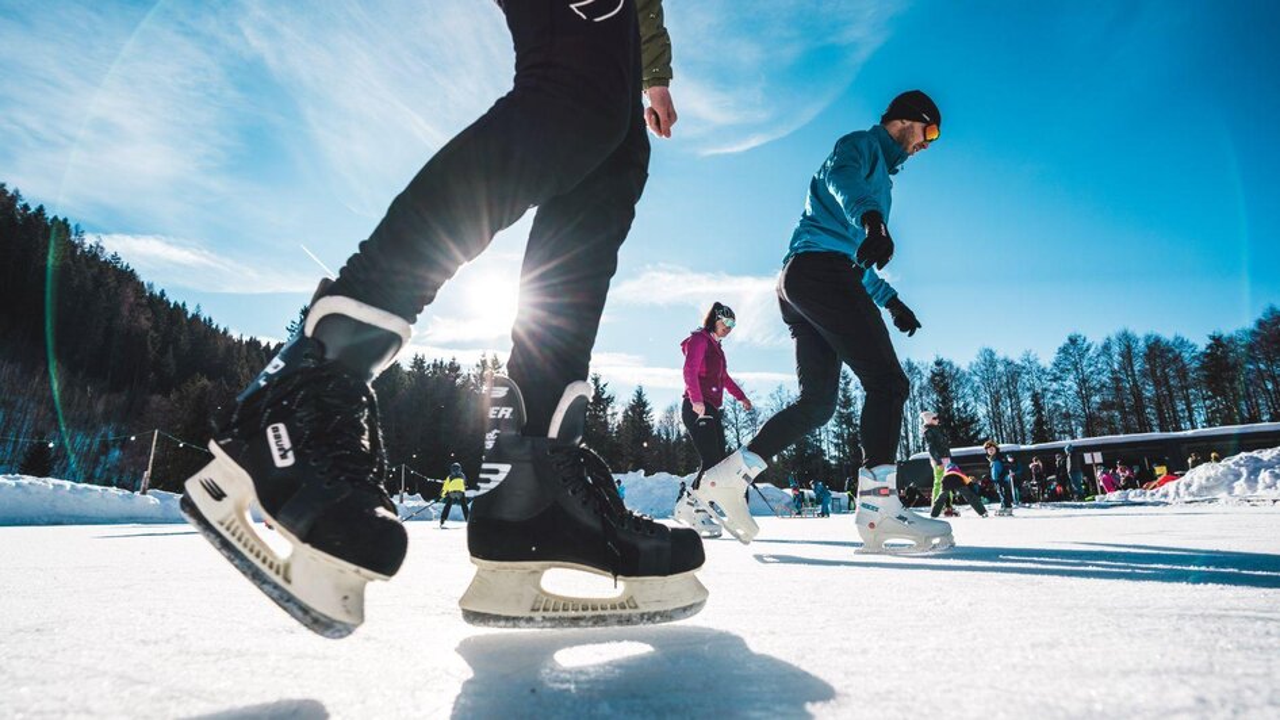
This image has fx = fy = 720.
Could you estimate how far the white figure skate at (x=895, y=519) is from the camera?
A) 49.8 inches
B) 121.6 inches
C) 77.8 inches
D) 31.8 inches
C
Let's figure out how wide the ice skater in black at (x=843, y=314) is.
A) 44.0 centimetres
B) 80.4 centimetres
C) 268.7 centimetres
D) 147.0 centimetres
A
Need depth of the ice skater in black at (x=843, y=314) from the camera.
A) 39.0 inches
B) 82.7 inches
B
